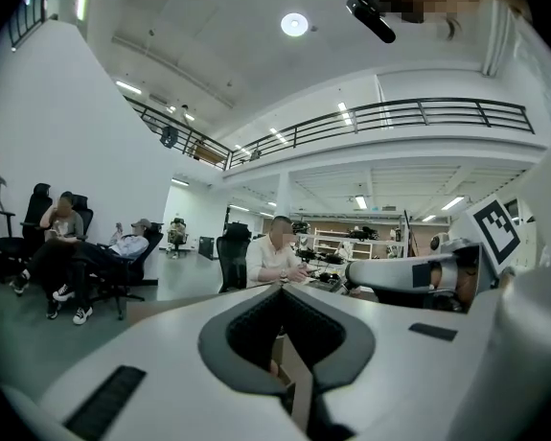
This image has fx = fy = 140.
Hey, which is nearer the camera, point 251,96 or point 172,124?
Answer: Point 172,124
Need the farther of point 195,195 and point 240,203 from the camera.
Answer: Point 240,203
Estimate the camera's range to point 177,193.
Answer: ~434 cm
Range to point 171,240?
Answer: ~383 cm
